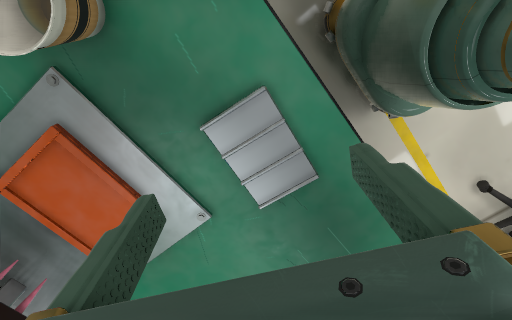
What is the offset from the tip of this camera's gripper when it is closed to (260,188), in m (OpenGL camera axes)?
(0.008, -0.027, -0.236)

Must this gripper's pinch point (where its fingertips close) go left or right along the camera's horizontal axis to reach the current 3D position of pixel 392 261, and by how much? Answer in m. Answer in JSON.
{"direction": "right", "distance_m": 0.031}

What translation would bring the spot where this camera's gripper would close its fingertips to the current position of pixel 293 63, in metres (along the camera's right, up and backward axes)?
(0.048, 0.132, -0.176)

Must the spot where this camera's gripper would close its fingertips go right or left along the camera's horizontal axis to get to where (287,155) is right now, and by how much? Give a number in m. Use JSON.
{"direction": "right", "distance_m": 0.045}

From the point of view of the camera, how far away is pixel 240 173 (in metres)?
0.378

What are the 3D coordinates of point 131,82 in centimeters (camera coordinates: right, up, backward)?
(-15.5, 9.6, -33.3)

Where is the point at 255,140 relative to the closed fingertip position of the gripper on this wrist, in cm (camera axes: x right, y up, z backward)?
(0.1, 4.0, -20.2)

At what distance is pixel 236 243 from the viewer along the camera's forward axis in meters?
0.438

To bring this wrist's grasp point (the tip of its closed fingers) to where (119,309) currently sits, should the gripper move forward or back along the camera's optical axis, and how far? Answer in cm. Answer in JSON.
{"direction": "back", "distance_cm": 8.8}

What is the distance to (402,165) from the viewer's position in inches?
4.42

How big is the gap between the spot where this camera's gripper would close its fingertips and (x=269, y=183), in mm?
235

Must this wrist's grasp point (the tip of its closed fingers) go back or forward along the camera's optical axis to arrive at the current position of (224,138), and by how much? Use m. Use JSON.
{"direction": "forward", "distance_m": 0.204}

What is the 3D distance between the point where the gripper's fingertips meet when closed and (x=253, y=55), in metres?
0.221

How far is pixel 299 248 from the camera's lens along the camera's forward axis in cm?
44.5

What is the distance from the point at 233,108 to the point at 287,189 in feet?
0.465

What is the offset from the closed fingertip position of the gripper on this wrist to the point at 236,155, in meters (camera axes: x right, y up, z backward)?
(-0.025, 0.020, -0.214)

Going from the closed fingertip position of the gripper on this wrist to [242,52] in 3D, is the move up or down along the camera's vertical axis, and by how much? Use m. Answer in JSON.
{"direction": "up", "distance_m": 0.143}

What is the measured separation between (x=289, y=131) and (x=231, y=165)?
9.2 cm

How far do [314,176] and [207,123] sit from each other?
0.539ft

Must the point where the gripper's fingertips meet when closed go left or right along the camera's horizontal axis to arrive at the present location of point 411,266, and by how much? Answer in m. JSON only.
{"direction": "right", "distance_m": 0.034}
